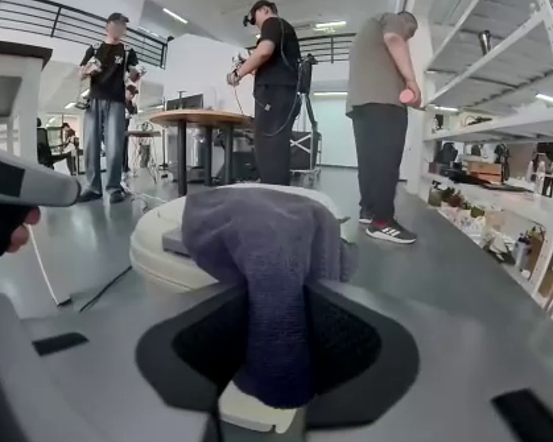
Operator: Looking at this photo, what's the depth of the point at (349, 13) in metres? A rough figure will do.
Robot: 4.1
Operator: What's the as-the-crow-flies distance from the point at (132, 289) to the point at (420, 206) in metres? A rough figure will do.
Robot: 2.2
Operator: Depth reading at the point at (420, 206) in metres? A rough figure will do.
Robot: 1.7
